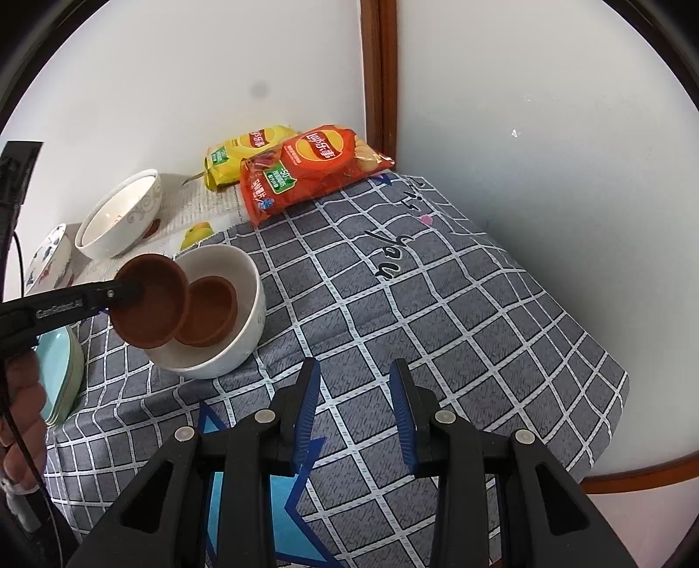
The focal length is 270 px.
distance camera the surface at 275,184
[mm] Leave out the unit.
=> 296
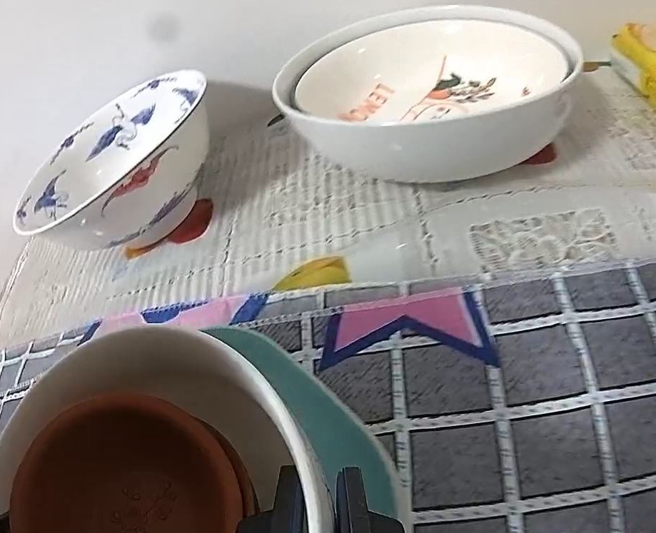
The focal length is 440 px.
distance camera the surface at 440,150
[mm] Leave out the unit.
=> 210
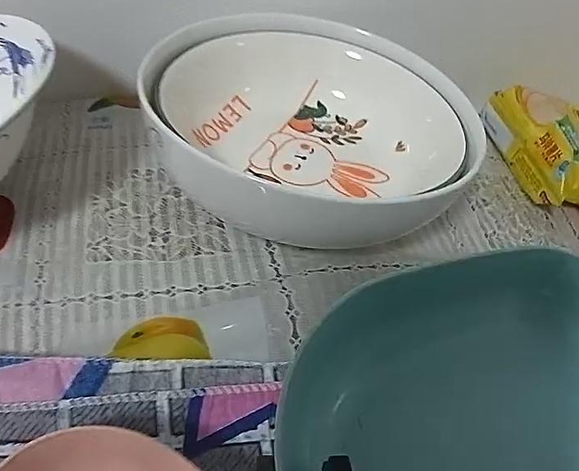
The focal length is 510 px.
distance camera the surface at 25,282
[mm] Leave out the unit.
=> 235
